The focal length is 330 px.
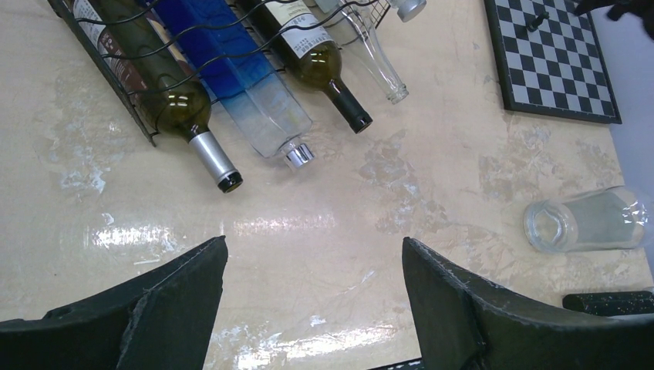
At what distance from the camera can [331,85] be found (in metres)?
0.437

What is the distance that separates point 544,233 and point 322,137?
40.7cm

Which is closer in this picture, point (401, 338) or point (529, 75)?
point (401, 338)

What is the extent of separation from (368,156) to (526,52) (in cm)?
43.2

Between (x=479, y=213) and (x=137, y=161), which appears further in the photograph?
(x=479, y=213)

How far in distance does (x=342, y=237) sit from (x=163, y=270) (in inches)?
14.43

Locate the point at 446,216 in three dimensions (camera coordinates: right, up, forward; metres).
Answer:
(0.181, -0.045, 0.525)

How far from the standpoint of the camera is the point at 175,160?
409mm

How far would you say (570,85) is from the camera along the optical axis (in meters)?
0.681

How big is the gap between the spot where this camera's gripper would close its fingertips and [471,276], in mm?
70

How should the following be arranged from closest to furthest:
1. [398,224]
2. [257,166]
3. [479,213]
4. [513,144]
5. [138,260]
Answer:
1. [138,260]
2. [257,166]
3. [398,224]
4. [479,213]
5. [513,144]

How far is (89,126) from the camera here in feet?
1.265

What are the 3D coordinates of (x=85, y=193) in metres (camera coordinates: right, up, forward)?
(-0.278, -0.006, 0.369)

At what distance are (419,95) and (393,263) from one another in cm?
28.6

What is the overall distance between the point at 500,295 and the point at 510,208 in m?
0.560

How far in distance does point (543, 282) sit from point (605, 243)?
0.409 feet

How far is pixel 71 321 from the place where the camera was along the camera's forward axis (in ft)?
0.195

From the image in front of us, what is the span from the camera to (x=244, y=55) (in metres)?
0.357

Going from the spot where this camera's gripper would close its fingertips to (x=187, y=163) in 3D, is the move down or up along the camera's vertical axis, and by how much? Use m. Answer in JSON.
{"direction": "up", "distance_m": 0.054}

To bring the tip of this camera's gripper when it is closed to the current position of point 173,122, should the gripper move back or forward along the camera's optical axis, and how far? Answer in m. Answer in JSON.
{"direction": "forward", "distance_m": 0.211}

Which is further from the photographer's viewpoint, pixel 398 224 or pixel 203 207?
pixel 398 224

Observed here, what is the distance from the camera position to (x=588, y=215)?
1.603 feet

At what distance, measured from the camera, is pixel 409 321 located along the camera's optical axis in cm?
46.4

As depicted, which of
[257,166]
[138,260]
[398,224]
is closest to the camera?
[138,260]

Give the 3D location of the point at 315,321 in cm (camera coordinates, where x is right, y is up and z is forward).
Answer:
(-2.1, -17.0, 42.1)

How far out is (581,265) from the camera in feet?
1.969

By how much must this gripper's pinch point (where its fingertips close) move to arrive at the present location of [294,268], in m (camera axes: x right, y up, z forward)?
(-0.041, -0.080, 0.279)
